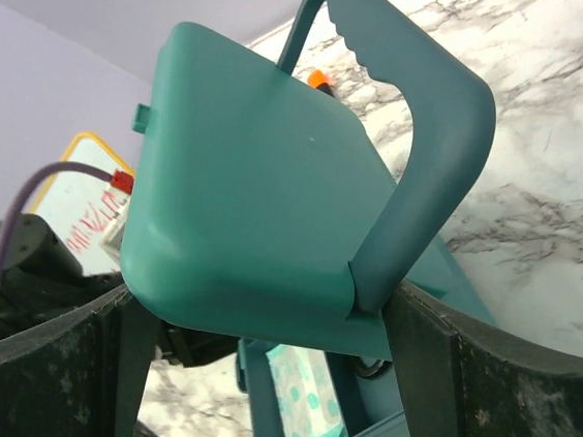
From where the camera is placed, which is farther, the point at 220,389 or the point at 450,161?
the point at 220,389

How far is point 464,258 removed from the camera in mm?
364

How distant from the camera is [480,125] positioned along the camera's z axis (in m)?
0.095

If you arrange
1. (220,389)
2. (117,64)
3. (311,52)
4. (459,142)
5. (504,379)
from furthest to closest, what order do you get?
(117,64), (311,52), (220,389), (459,142), (504,379)

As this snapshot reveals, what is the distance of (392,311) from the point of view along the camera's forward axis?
0.130m

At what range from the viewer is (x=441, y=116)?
0.101 metres

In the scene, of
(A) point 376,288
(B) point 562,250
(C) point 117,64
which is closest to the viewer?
(A) point 376,288

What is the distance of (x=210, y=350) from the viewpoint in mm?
351

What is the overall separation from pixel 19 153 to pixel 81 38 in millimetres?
286

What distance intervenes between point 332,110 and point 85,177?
1.359 ft

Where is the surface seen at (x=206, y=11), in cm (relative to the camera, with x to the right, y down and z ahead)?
(-15.6, -37.7, 74.3)

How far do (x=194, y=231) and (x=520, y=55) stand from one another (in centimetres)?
40.3

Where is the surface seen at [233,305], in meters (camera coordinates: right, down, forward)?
(-0.016, 0.023, 0.109)

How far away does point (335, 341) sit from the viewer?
134mm

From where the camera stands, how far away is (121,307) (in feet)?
0.364

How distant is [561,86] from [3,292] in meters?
0.482

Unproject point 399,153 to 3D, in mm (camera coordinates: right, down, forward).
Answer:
(120, -72, 453)

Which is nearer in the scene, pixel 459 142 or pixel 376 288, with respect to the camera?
pixel 459 142

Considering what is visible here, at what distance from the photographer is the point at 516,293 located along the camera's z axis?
12.79 inches

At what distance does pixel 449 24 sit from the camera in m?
0.461

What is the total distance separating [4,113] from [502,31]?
0.882 metres

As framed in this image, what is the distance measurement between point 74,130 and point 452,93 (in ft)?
3.161

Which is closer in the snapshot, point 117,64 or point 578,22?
point 578,22
